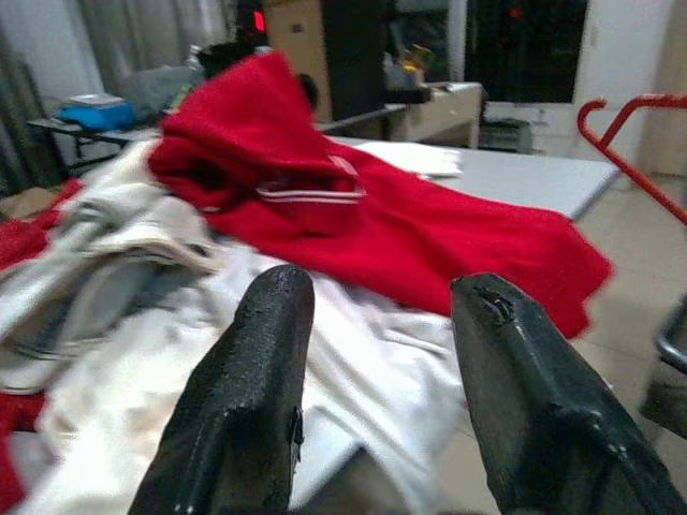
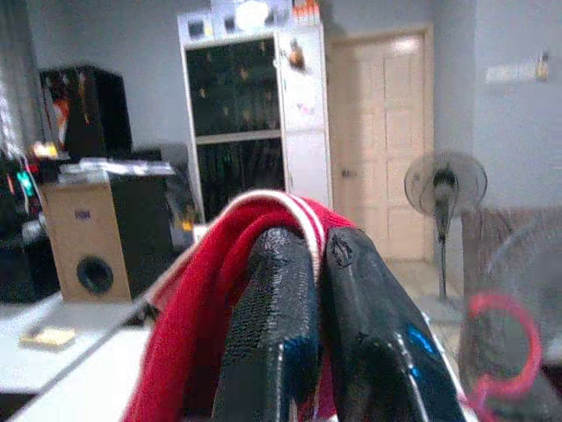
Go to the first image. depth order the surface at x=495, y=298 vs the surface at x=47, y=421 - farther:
the surface at x=47, y=421
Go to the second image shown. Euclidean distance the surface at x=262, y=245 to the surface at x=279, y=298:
1.8cm
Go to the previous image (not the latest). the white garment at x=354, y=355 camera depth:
27.7cm
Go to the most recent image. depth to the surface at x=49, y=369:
71.4cm
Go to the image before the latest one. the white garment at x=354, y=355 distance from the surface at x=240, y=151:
18.1cm
